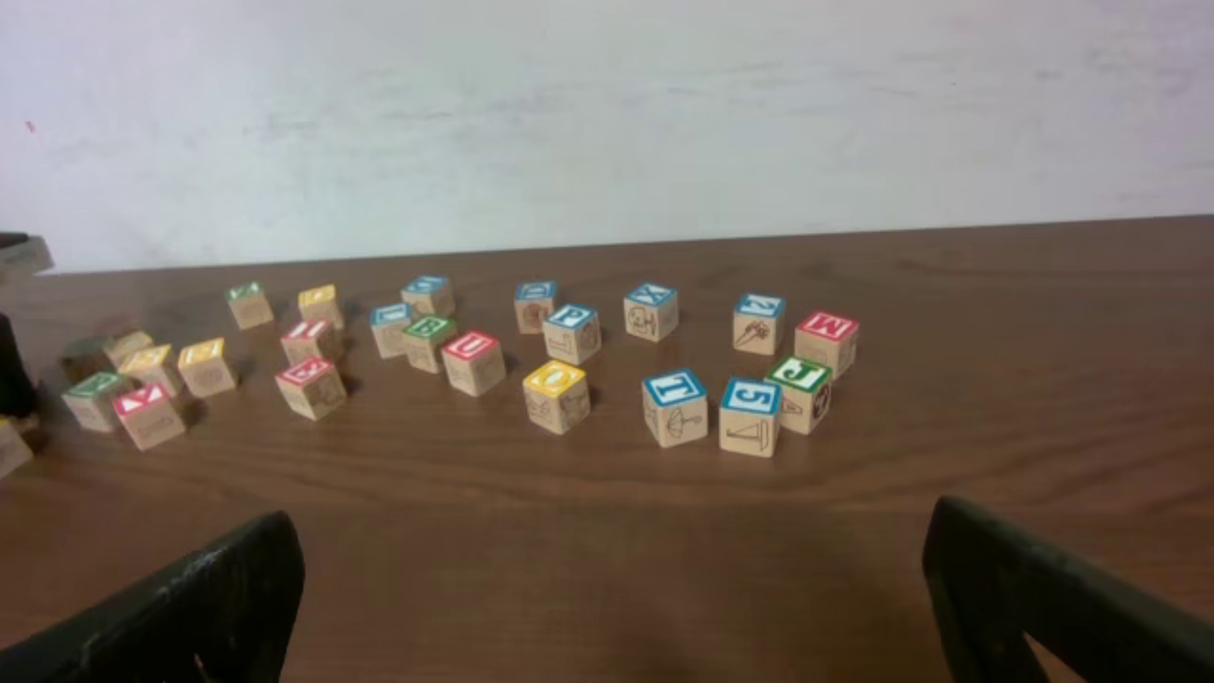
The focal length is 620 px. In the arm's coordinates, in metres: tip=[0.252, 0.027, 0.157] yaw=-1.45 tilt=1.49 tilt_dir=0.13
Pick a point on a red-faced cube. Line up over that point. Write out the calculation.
Red-faced cube: pixel (475, 361)
Going straight down, the gripper lands: below the image
Error right in the image ≈ -0.101 m
Error up in the image ≈ 0.286 m
Image right, in the arm's axes = (cos(yaw), sin(yaw)) = (cos(-1.45), sin(-1.45)) = (0.121, -0.993)
Image up, in the arm's axes = (-sin(yaw), cos(yaw)) = (0.993, 0.121)
Move = error right × image right + error up × image up = -0.101 × (0.121, -0.993) + 0.286 × (0.993, 0.121) = (0.272, 0.135) m
Target = tip + move = (0.252, 0.027) + (0.272, 0.135) = (0.524, 0.162) m
Distance to move = √(0.272² + 0.135²) = 0.304 m
Already lined up (within 0.02 m)? 0.304 ≥ 0.02, so no
